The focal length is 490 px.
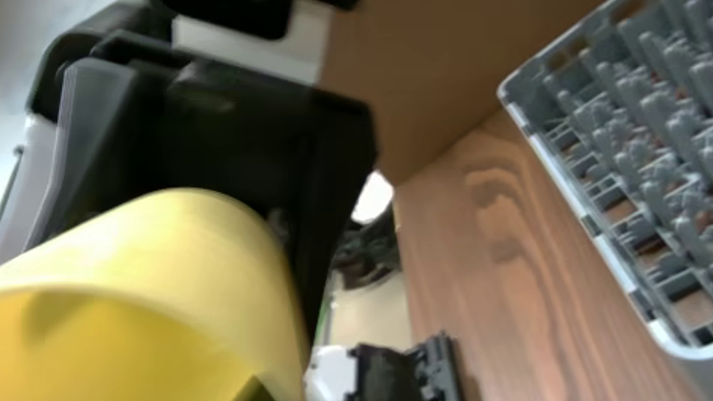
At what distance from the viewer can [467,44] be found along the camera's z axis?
2.726 ft

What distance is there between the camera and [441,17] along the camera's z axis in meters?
0.808

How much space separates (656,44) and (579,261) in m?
0.273

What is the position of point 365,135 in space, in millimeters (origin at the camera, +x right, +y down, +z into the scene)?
(3, -21, 159)

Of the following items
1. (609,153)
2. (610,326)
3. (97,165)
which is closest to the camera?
(97,165)

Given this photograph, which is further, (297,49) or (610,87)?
(610,87)

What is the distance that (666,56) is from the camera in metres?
0.572

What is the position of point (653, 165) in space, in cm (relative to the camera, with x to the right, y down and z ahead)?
(31.9, -3.8, 54.2)

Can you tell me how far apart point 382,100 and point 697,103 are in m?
0.472

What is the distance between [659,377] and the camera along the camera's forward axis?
42.8cm

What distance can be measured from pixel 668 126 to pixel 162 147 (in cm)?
55.2

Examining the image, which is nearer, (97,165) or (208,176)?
(97,165)

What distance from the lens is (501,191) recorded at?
73.2cm

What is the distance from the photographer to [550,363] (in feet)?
1.657

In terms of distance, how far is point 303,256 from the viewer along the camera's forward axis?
149 millimetres

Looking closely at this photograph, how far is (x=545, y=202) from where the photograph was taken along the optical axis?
655mm

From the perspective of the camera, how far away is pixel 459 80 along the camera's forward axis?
86.4 cm

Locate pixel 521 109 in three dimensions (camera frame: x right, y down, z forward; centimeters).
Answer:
(23.5, -13.0, 71.1)

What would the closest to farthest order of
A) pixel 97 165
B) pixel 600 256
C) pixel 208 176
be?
pixel 97 165 < pixel 208 176 < pixel 600 256

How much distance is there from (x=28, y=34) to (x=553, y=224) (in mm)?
2442

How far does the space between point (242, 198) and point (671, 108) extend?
1.842ft

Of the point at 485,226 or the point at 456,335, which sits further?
the point at 485,226

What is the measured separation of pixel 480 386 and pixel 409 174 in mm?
489
